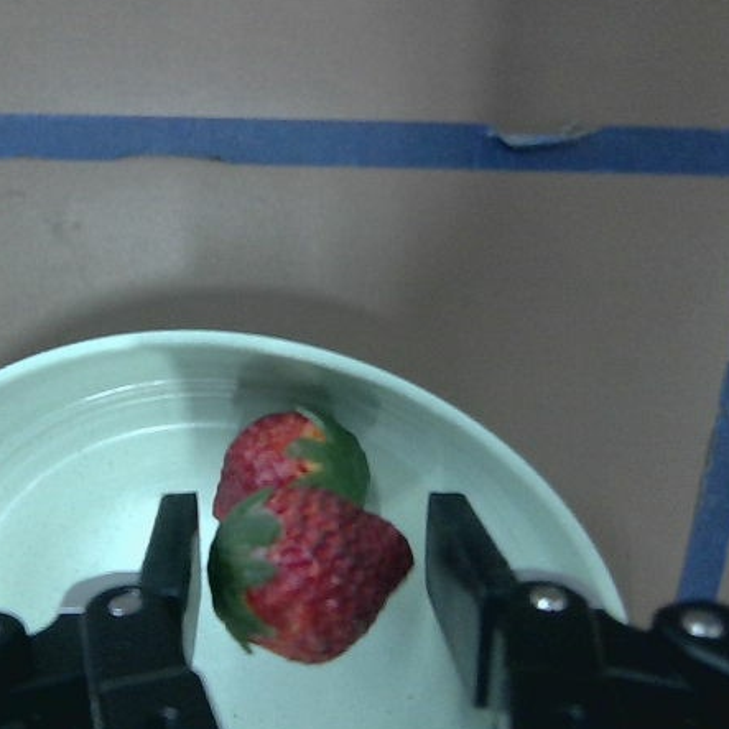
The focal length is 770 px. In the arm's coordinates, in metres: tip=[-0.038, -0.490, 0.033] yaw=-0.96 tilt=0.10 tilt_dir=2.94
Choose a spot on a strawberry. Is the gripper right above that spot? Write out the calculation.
Strawberry: at (303, 570)
Spot straight below the gripper: (315, 540)
Error right in the picture ≈ -0.002 m
Error up in the picture ≈ 0.005 m (measured parallel to the ground, though from here the point appears below the landing spot)
Picture right, in the arm's axes = (cos(yaw), sin(yaw)) = (cos(-0.96), sin(-0.96)) = (0.574, -0.819)
Picture up, in the arm's axes = (-sin(yaw), cos(yaw)) = (0.819, 0.574)
Move = error right × picture right + error up × picture up = -0.002 × (0.574, -0.819) + 0.005 × (0.819, 0.574) = (0.003, 0.005) m
Target = tip + move = (-0.038, -0.490) + (0.003, 0.005) = (-0.035, -0.485) m
Distance to move = √(0.003² + 0.005²) = 0.006 m
Lined up (within 0.02 m)? 0.006 < 0.02, so yes
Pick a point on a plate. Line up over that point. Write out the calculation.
Plate: at (25, 487)
Spot straight below the gripper: (315, 540)
Error right in the picture ≈ -0.072 m
Error up in the picture ≈ -0.001 m
Picture right, in the arm's axes = (cos(yaw), sin(yaw)) = (cos(-0.96), sin(-0.96)) = (0.574, -0.819)
Picture up, in the arm's axes = (-sin(yaw), cos(yaw)) = (0.819, 0.574)
Move = error right × picture right + error up × picture up = -0.072 × (0.574, -0.819) + (-0.001) × (0.819, 0.574) = (-0.042, 0.058) m
Target = tip + move = (-0.038, -0.490) + (-0.042, 0.058) = (-0.080, -0.432) m
Distance to move = √((-0.042)² + 0.058²) = 0.072 m
Lined up before moving (within 0.02 m)? 0.072 ≥ 0.02, so no
